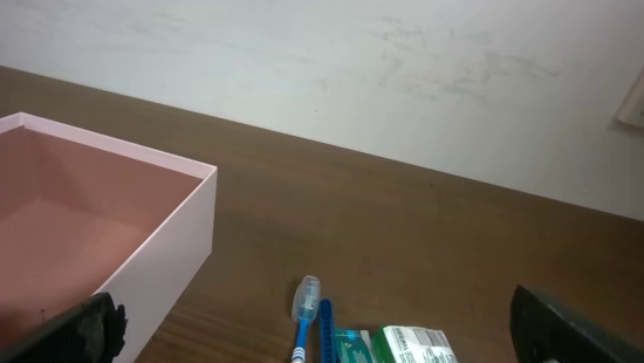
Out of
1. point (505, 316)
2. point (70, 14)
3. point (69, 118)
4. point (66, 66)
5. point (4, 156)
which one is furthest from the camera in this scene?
point (66, 66)

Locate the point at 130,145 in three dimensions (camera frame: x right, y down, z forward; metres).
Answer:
(-0.165, -0.031, 0.316)

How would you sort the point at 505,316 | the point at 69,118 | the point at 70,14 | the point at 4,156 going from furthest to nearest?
the point at 70,14 > the point at 69,118 > the point at 505,316 > the point at 4,156

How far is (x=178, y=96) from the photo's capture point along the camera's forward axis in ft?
2.091

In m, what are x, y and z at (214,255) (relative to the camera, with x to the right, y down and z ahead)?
(-0.103, 0.071, 0.359)

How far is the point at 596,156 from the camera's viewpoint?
58.5cm

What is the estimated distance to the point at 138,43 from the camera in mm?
603

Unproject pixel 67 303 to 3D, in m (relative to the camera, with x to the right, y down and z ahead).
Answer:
(-0.192, 0.093, 0.275)

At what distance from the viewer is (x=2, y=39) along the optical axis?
2.076ft

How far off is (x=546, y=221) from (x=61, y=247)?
0.595m

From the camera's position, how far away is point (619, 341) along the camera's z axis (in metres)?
0.071

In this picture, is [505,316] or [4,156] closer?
[4,156]

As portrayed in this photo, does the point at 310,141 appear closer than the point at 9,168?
No

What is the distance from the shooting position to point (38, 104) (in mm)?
548

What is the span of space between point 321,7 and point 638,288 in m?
0.530

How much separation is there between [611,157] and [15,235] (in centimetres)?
75.3

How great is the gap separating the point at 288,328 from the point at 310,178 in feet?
0.829

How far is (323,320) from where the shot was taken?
0.303m

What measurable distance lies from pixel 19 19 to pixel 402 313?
75.9 centimetres

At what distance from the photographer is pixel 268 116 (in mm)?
631

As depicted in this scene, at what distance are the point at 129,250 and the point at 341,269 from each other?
0.200 m

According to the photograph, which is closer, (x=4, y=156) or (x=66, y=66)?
(x=4, y=156)

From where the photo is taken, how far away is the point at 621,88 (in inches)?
21.13
